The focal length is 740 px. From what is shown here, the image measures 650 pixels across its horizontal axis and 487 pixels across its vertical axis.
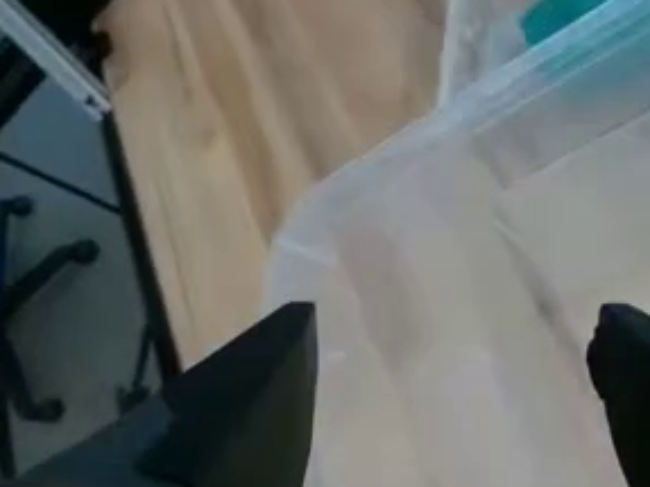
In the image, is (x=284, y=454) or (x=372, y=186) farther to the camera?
(x=372, y=186)

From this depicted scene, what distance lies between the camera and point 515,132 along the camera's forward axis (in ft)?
1.205

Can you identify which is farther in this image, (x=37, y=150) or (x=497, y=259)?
(x=37, y=150)

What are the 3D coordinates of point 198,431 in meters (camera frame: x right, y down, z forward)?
(-0.011, 0.017, 0.069)

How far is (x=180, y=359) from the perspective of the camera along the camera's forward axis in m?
0.498

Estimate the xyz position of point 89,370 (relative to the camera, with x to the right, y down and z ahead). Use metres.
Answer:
(-0.553, 0.298, 1.814)

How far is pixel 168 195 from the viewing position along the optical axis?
0.542 m

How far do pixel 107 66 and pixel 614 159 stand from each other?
1.503ft

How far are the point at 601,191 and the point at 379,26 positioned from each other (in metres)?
0.184

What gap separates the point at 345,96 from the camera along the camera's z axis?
450 millimetres

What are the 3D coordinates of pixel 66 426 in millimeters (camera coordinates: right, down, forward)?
(-606, 432, 1823)

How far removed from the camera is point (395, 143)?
1.367 feet

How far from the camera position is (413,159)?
0.406 metres

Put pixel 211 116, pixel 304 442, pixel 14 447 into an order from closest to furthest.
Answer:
pixel 304 442 < pixel 211 116 < pixel 14 447

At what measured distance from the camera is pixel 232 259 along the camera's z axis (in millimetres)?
485

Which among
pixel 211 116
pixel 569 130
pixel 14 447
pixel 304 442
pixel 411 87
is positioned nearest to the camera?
pixel 304 442

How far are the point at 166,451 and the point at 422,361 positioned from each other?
0.320 meters

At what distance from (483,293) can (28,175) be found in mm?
2079

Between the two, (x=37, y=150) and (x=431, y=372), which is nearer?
(x=431, y=372)

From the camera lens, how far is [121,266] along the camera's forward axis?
1.828 meters

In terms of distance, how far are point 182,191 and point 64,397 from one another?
4.857 feet

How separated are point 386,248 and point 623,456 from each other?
0.313 meters

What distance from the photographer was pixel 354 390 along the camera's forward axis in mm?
400
